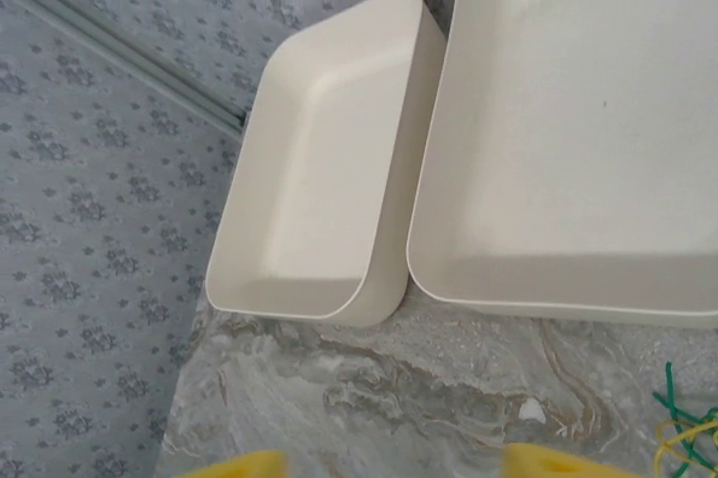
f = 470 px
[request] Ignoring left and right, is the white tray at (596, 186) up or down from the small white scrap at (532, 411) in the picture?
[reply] up
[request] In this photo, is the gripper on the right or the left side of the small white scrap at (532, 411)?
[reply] left
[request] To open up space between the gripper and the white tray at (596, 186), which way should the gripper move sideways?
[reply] left
